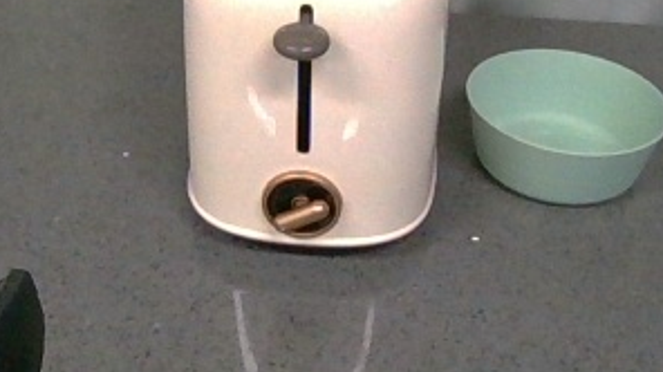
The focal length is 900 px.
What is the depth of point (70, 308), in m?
0.437
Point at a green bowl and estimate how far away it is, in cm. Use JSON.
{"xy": [567, 124], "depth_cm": 58.5}
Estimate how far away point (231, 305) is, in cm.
44.1
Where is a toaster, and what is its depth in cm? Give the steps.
Position in the image: (314, 30)
Edge pixels: (184, 45), (444, 45)
Span in pixels = 444 - 184 = 260 px
Physical span ~ 12.1 cm
Distance = focal length * physical span / span in pixels = 900 * 12.1 / 260 = 41.9 cm
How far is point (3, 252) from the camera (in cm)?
47.2
